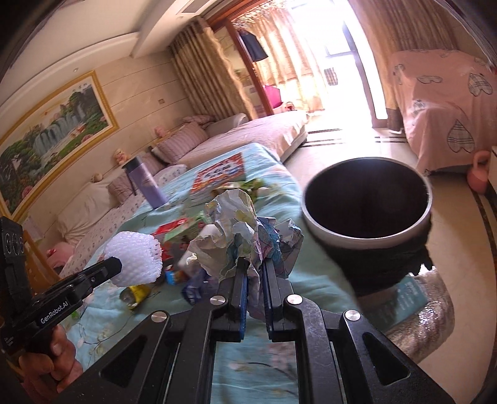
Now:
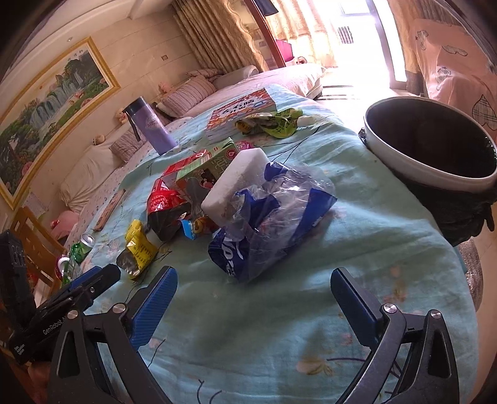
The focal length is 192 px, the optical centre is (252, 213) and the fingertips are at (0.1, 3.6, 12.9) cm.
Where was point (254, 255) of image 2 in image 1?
[206, 297]
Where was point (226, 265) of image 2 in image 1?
[190, 301]
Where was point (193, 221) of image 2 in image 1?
[175, 272]
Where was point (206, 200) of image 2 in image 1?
[181, 261]
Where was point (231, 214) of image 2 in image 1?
[196, 271]
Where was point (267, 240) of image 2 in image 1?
[212, 288]
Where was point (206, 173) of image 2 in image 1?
[185, 238]
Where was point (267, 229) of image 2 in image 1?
[212, 282]
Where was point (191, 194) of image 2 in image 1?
[174, 253]
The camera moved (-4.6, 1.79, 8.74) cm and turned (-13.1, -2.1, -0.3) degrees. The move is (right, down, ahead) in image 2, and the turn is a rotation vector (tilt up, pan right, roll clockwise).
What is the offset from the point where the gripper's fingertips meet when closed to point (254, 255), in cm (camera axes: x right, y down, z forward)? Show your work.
In image 1: (206, 297)
Lens distortion: too large to triangulate
Depth by eye ≈ 12.5 cm
Right of the camera = (x − centre x) × depth ÷ focal length = (254 − 252) × 12.5 ÷ 192 = 0.1 cm
Down from the camera = (y − centre y) × depth ÷ focal length = (255 − 213) × 12.5 ÷ 192 = 2.7 cm
From the fingertips = (right, down, depth) − fingertips = (0.1, 2.7, 12.5) − (0.1, 3.6, 12.9) = (0.0, -0.9, -0.4) cm
If I closed now, would that point be between the fingertips? yes
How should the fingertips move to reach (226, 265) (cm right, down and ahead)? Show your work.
In image 1: (190, 301)
Lens distortion: too large to triangulate
Depth by eye ≈ 13.5 cm
Right of the camera ≈ -1.9 cm
Down from the camera ≈ 3.8 cm
From the fingertips = (right, down, depth) − fingertips = (-1.9, 3.8, 13.5) − (0.1, 3.6, 12.9) = (-2.0, 0.2, 0.6) cm
If I closed now, would that point be between the fingertips? maybe
